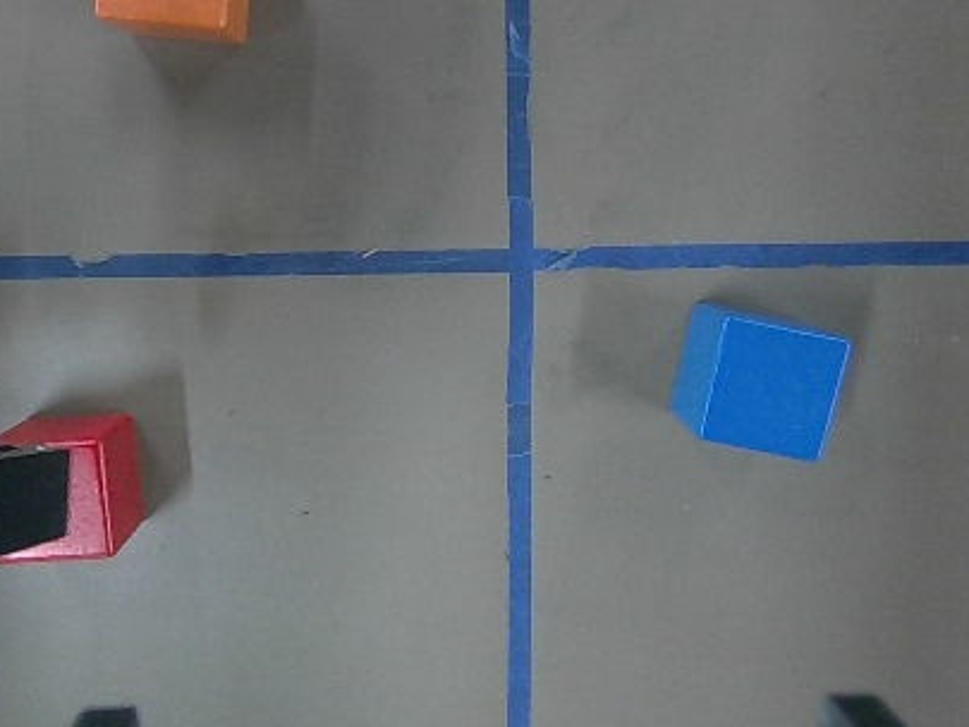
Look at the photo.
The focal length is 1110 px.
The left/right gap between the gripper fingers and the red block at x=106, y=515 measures 4.9 in to the left.
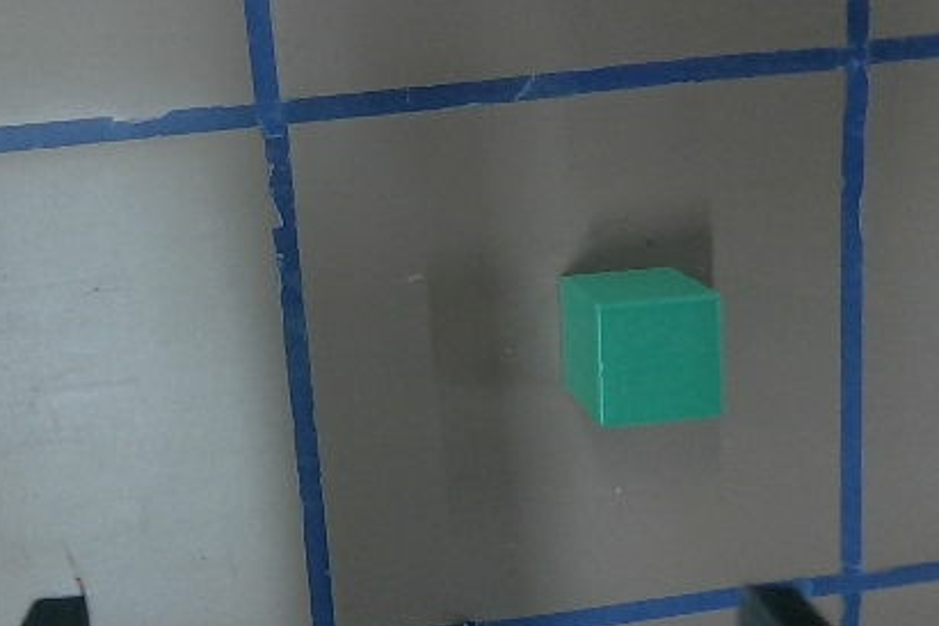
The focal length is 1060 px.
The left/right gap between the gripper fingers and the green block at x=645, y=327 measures 4.2 in to the right.
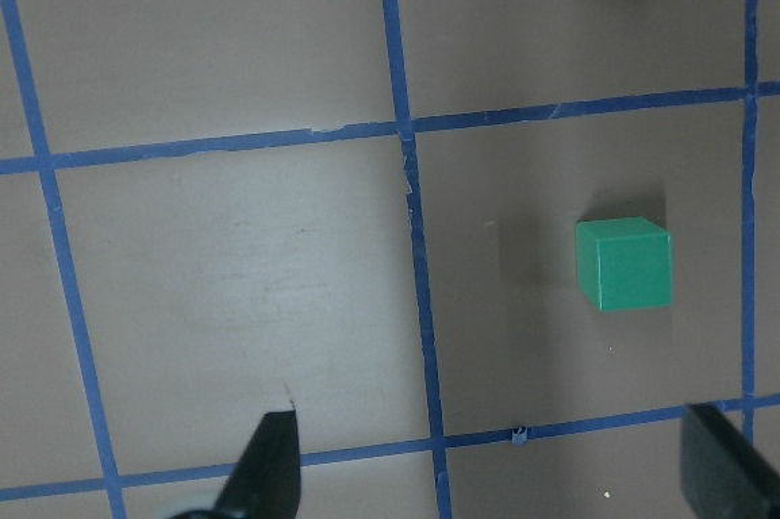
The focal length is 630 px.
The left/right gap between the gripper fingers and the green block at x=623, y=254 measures 4.1 in to the right.
